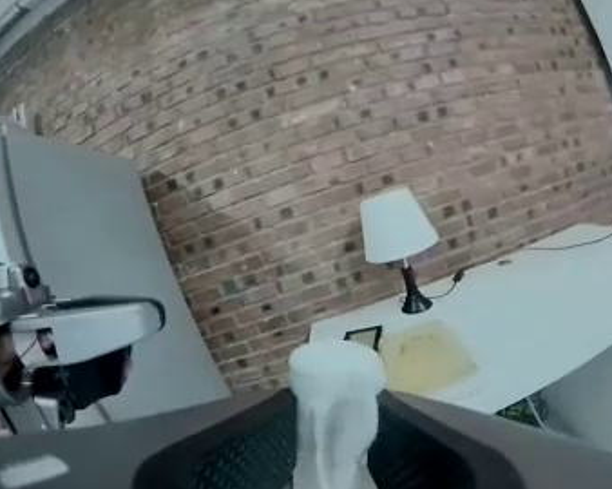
Tell me the distance from the viewpoint to the surface at x=518, y=393. roughly 32.8 cm
how far the surface at x=553, y=381 from the surface at x=401, y=15 roughly 118.7 cm
Where along the depth axis is the surface at x=339, y=102, counting from the camera? roughly 86.3 cm
between the surface at x=294, y=223 and the surface at x=553, y=381 which is further from camera the surface at x=294, y=223
Give me the depth of the surface at x=401, y=15. roughly 80.6 cm
